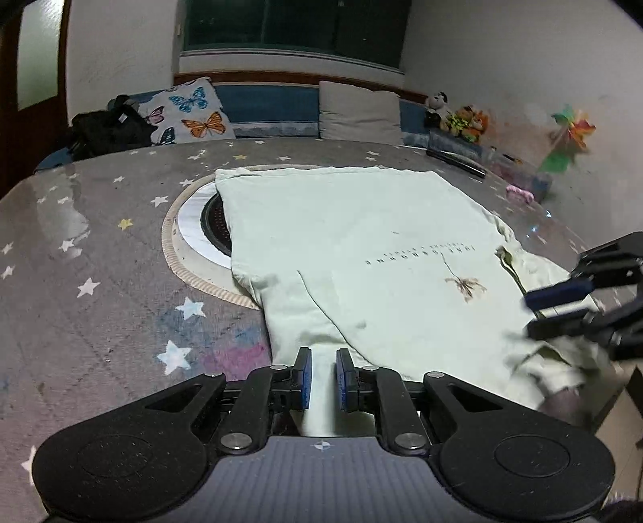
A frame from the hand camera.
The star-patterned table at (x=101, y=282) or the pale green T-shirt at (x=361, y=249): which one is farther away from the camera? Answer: pale green T-shirt
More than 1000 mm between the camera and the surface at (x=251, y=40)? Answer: Yes
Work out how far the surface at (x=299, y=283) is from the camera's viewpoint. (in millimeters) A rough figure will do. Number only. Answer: 210
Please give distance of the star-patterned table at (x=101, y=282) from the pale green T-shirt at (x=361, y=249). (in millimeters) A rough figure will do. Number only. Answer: 245
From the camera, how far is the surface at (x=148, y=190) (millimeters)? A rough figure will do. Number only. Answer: 337
